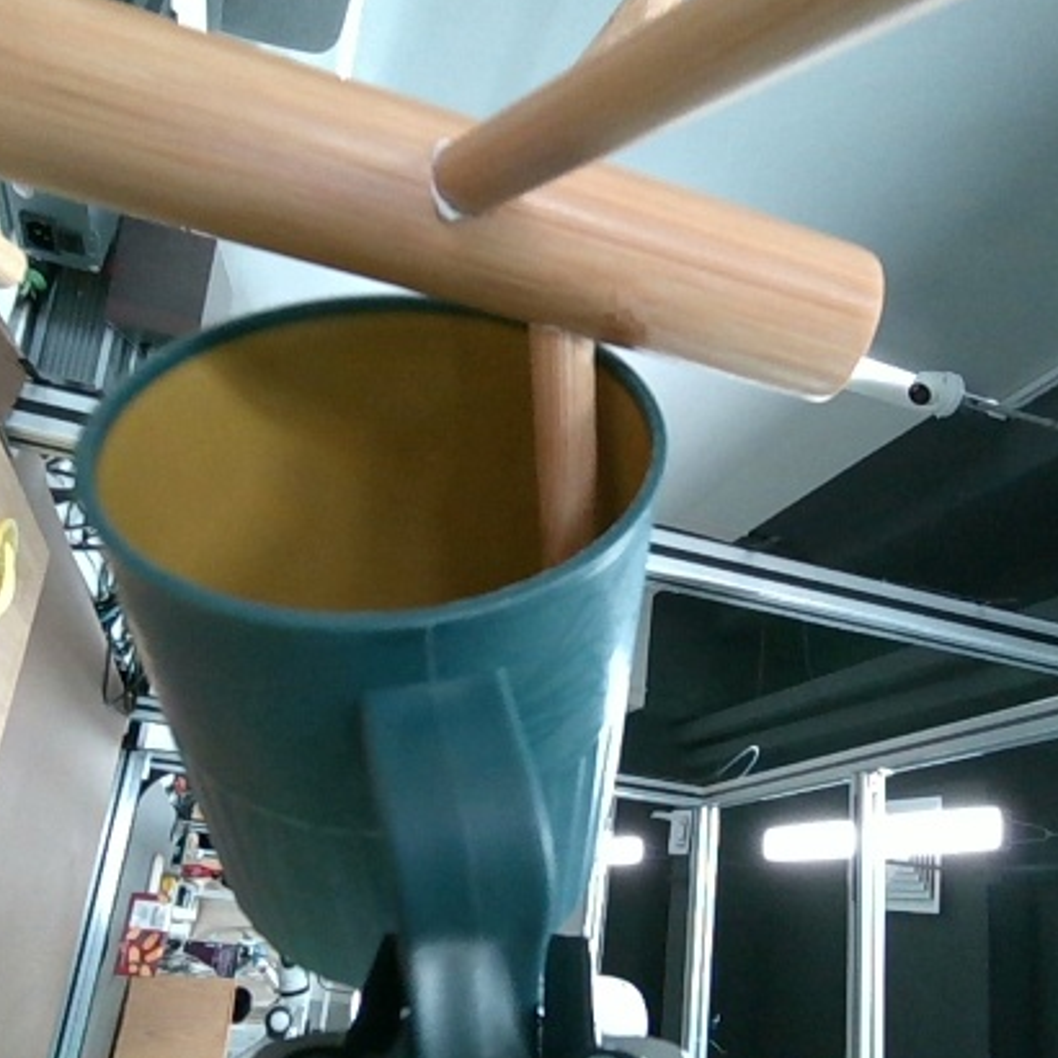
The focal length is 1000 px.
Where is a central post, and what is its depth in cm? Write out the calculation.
Position in the image: (285, 166)
Opposite edges: (271, 248), (319, 74)
Size in the image = √((319 − 271)² + (248 − 74)²) = 180 px
Actual size ≈ 2.2 cm
Depth = focal length × actual size ÷ size in the image = 1000 × 2.2 ÷ 180 = 12.2 cm
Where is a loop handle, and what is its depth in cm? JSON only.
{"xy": [460, 834], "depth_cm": 10.7}
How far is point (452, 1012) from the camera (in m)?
0.119
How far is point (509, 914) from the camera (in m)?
0.111
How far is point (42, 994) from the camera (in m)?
1.468
